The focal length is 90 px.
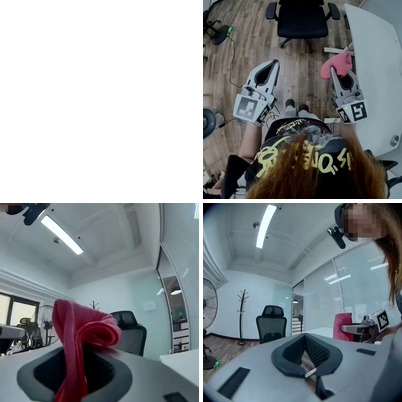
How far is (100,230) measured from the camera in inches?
82.71

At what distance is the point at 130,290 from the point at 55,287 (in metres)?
2.459

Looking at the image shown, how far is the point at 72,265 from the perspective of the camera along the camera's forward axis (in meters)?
3.118

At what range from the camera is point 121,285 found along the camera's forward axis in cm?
254.2

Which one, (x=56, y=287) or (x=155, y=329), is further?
(x=56, y=287)

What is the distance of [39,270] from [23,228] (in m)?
1.376

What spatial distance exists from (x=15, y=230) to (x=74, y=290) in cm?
280.1

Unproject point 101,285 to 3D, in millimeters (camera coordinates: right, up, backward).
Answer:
(83, 558, -2817)

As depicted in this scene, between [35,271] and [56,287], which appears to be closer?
[35,271]

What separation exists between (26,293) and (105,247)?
9.791 feet

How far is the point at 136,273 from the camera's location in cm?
244.0

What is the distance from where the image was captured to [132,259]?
2.636 metres

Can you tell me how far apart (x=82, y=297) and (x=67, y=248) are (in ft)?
5.628

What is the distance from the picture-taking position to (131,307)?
7.590 ft

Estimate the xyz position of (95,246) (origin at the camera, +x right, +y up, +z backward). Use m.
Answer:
(-0.061, 1.849, -2.611)

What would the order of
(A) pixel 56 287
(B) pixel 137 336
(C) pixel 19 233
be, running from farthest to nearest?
(A) pixel 56 287, (C) pixel 19 233, (B) pixel 137 336

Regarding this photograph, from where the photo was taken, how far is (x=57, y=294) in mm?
2611

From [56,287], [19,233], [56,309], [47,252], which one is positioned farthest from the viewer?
[56,287]

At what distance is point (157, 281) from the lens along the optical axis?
7.048 ft

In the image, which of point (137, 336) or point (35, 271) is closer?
point (137, 336)

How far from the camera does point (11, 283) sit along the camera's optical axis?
1.491 metres

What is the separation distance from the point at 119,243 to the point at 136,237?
1.966ft

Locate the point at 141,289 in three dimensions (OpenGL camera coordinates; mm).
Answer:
(1122, 326, -2285)
